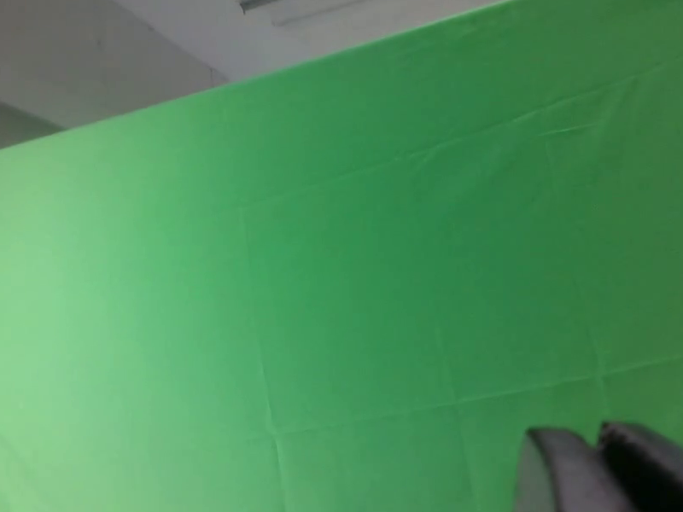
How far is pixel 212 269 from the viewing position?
2.859 ft

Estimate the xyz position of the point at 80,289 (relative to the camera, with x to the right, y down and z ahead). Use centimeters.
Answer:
(-31.6, 4.1, 92.4)

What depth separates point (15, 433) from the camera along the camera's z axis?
0.923m

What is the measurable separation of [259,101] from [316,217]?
0.157 meters

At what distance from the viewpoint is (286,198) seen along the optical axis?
0.854 meters

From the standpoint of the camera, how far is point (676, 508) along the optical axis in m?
0.090

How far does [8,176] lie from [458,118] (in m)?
0.578

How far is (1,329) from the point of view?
3.131ft

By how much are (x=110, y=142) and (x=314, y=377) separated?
0.393 meters

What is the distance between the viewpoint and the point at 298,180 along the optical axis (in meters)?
0.853

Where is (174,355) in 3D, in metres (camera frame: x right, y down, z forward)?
(-0.190, 0.113, 0.869)

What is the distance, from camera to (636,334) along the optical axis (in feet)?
2.350

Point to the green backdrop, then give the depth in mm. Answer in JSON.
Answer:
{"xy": [377, 299], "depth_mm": 802}

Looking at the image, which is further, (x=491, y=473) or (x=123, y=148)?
(x=123, y=148)

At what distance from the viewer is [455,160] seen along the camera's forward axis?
2.623 feet

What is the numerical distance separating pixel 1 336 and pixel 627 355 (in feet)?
2.381

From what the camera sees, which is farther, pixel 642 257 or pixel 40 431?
pixel 40 431
